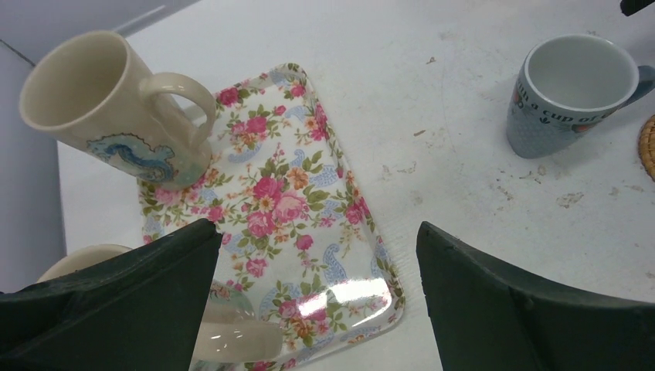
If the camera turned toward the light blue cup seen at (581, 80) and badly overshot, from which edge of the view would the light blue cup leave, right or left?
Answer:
left
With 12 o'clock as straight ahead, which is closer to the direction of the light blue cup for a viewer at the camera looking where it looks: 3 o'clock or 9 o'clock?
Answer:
3 o'clock
